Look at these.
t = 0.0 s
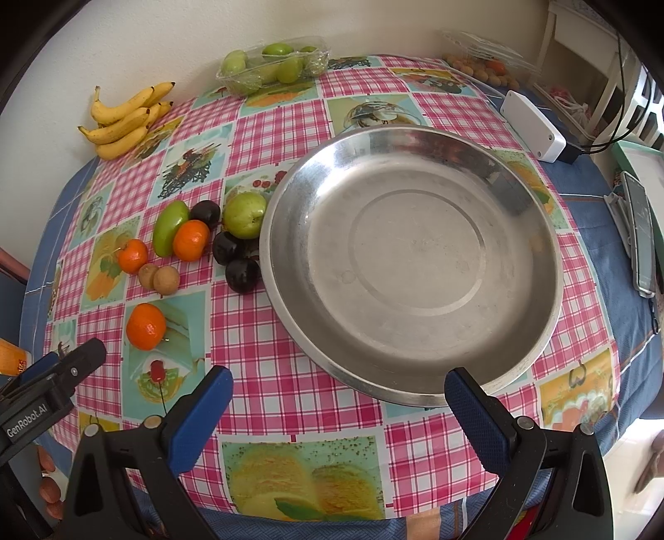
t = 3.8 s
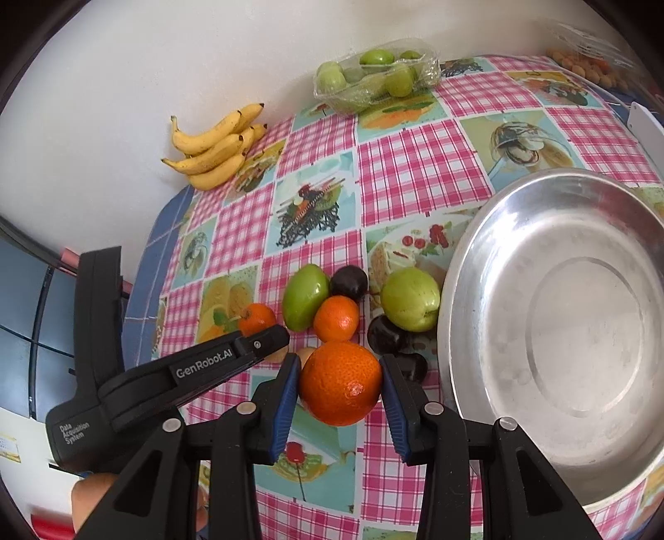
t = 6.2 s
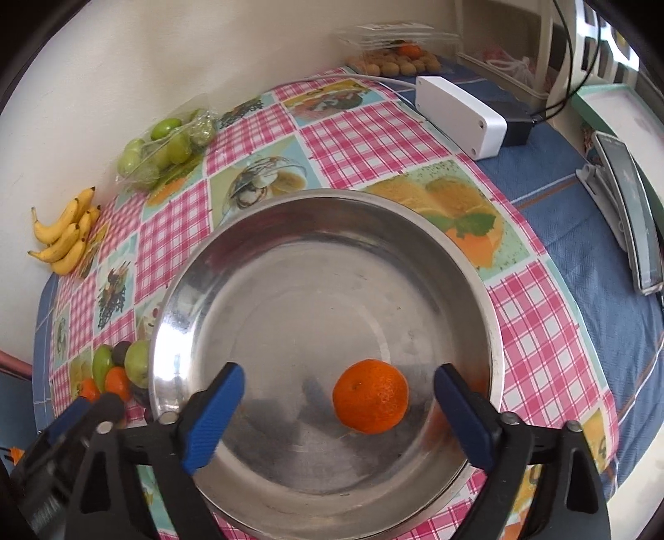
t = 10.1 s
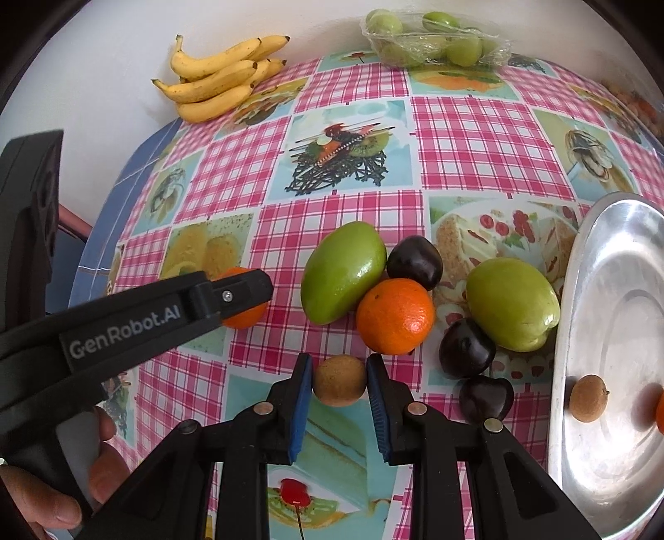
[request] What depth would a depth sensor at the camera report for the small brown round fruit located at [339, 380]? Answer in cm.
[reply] The depth is 11.1 centimeters.
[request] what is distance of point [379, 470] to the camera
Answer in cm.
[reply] Approximately 11.2 centimeters.
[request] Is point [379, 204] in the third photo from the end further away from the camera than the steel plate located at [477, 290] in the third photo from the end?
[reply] Yes.
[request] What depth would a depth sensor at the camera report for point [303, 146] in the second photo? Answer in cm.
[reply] Looks like 33.3 centimeters.
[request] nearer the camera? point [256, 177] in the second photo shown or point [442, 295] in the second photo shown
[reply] Point [442, 295] in the second photo shown is nearer.
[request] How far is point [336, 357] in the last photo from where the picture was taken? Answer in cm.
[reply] 11.9 centimeters from the camera.
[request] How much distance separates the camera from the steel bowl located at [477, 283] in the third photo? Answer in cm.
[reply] 12.5 centimeters.
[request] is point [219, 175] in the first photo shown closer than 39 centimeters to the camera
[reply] Yes.
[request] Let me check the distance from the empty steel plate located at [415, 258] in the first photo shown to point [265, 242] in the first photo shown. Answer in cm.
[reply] That's roughly 11.3 centimeters.
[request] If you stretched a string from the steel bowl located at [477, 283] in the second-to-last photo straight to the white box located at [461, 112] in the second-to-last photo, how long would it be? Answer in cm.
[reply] Looks like 17.6 centimeters.
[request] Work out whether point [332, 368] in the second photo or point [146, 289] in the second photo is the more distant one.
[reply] It's point [146, 289] in the second photo.
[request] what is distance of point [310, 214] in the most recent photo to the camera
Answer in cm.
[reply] Around 17.6 centimeters.
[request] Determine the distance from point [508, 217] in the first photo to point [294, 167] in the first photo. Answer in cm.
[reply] roughly 19.6 centimeters
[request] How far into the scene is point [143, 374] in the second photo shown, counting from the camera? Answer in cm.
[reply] The camera is 7.7 centimeters from point [143, 374] in the second photo shown.
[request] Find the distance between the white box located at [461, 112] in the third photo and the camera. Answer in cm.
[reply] The camera is 17.4 centimeters from the white box located at [461, 112] in the third photo.
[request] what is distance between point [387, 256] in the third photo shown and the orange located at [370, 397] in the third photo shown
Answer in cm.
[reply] Roughly 9.5 centimeters.
